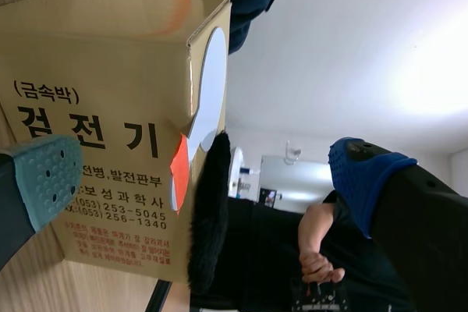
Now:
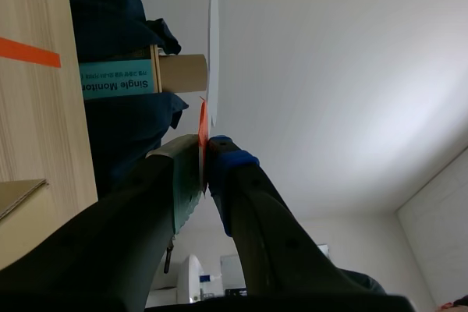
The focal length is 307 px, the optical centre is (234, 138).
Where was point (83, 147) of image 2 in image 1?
hidden
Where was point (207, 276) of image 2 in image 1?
[247, 169]
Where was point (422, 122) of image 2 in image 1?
out of view
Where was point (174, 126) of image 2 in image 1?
[266, 9]
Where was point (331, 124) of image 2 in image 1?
[419, 46]
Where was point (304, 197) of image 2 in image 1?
[360, 119]
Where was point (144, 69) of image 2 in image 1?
out of view
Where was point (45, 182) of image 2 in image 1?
[229, 1]
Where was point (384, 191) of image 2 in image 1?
[447, 131]
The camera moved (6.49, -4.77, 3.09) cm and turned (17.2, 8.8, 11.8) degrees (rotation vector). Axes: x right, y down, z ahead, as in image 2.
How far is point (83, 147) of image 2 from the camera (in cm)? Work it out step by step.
In image 1: hidden, so can't triangulate
Estimated depth ≈ 46.9 cm
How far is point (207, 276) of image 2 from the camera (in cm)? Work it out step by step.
In image 1: (247, 169)
Lens distortion: small
With the camera's turn undone = (247, 169) rotated by (-17.2, -8.8, -11.8) degrees = (216, 269)
Parallax in x = 216 - 207 = 9 px, too small to triangulate
Estimated depth ≈ 227.1 cm
